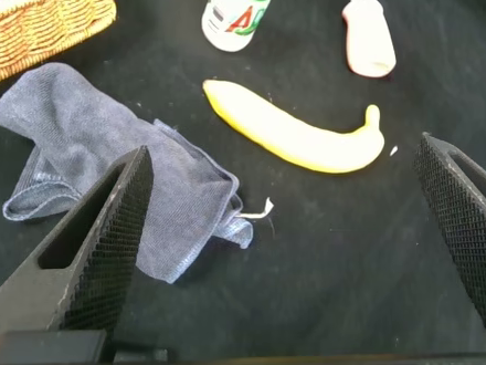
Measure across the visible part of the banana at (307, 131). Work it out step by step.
Physical size: about 15.9 cm
Endpoints: (221, 118), (383, 144)
Size in the image = sqrt((383 - 221)^2 + (144 - 118)^2) = 164 px
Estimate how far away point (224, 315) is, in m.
0.260
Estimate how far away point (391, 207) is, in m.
0.351
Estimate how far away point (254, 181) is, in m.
0.311
